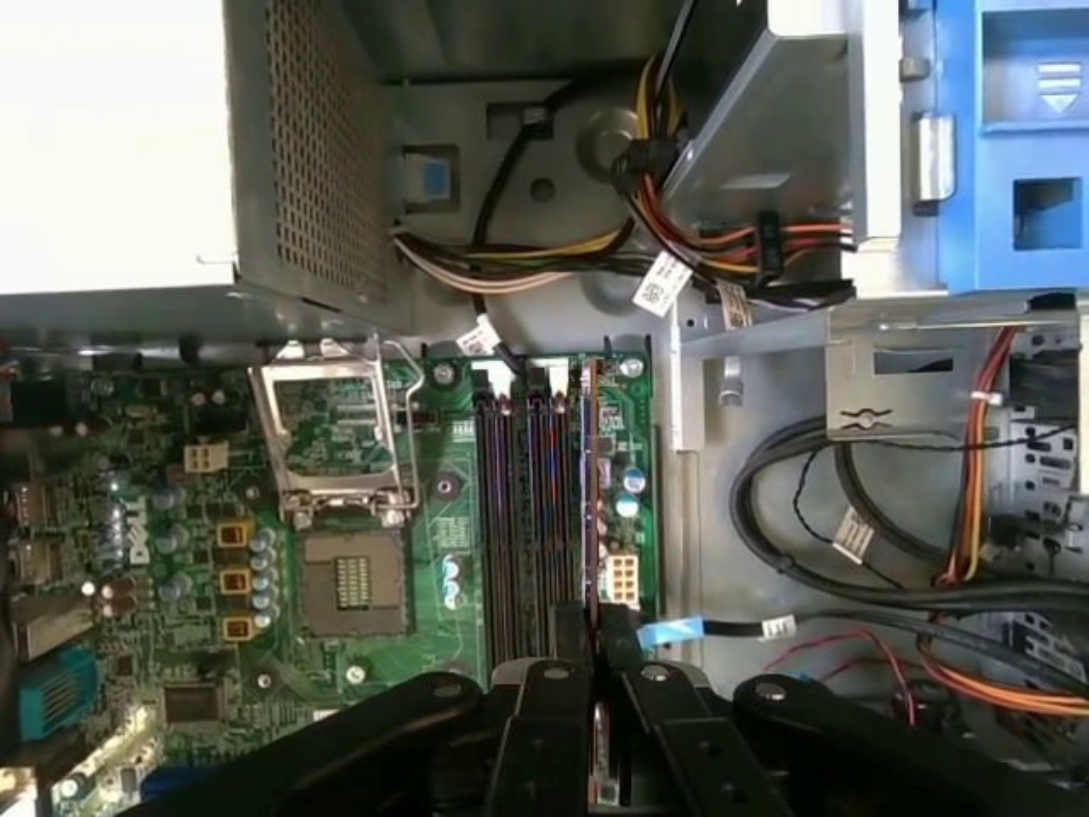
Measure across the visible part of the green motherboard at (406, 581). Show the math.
Actual span ≈ 24.4 cm
Edges: (27, 595), (656, 572)
Span in pixels = √((656 − 27)² + (595 − 572)²) = 629 px
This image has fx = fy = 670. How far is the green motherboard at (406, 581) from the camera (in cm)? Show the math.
Distance from the camera = focal length × actual span ÷ span in pixels = 670 × 24.4 ÷ 629 = 26.0 cm
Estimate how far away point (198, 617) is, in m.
0.263
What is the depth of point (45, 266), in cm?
11.5
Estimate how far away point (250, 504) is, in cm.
26.1
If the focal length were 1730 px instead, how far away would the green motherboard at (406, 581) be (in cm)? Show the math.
Distance from the camera = focal length × actual span ÷ span in pixels = 1730 × 24.4 ÷ 629 = 67.1 cm
